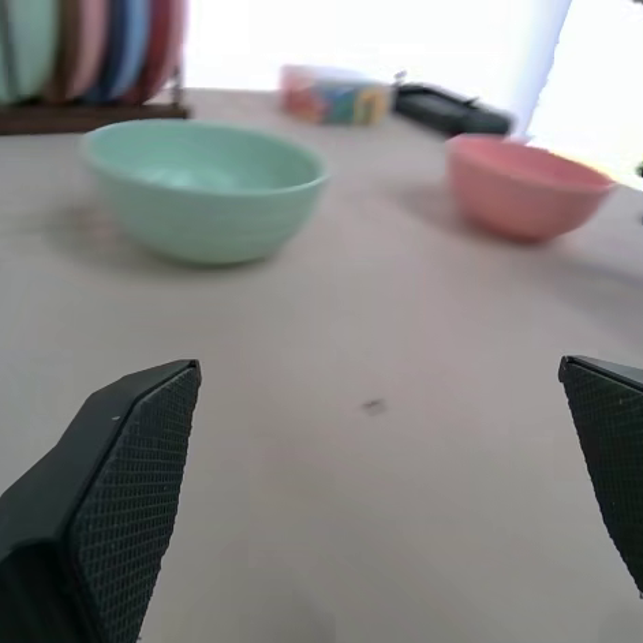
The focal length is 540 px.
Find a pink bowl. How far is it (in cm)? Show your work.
Pixel: (522, 191)
Edges: (449, 173), (593, 212)
Span in pixels = sqrt((593 - 449)^2 + (212 - 173)^2) = 149 px
Physical span: about 11.0 cm
Depth = focal length * physical span / span in pixels = 540 * 11.0 / 149 = 39.9 cm
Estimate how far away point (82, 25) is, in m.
0.429
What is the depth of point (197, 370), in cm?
10.4
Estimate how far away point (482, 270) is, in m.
0.375
